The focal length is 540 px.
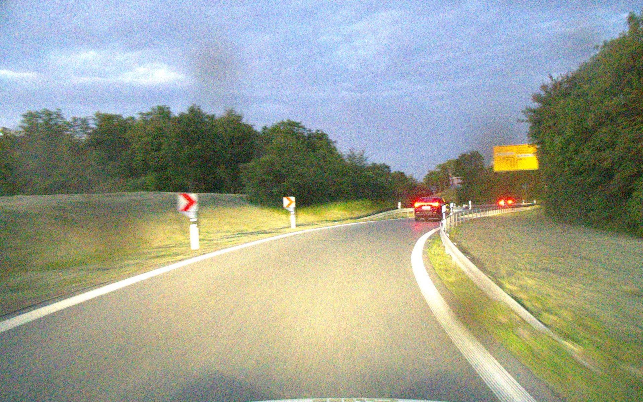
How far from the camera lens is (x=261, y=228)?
29.5 metres

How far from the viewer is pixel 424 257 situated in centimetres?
1534

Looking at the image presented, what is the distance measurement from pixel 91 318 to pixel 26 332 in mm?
1001

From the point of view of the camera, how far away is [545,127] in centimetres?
4504

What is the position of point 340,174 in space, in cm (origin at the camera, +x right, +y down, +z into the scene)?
(134, -224, 5486)

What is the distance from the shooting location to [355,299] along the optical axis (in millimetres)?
8548

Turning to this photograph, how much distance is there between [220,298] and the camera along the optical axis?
8.41m

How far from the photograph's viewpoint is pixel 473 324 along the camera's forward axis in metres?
7.06

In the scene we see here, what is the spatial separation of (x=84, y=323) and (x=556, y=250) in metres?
13.6

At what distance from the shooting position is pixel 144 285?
953cm

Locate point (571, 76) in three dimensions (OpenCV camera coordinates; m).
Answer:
(17.62, -8.28, 38.92)

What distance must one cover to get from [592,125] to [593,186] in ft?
18.7

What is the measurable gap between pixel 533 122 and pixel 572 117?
30.7 feet

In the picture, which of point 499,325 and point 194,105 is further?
point 194,105

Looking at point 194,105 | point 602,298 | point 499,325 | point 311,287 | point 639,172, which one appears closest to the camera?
point 499,325

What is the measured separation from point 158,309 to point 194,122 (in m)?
33.6

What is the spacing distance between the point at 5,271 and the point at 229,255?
5.60m

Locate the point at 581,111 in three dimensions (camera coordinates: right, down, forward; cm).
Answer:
(1705, -551, 3619)

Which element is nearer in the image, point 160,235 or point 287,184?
point 160,235

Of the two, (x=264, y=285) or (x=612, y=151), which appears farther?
(x=612, y=151)

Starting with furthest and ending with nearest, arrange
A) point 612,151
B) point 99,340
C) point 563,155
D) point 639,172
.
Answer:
point 563,155 > point 612,151 > point 639,172 > point 99,340

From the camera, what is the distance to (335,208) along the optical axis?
46266 millimetres

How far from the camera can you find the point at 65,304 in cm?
775
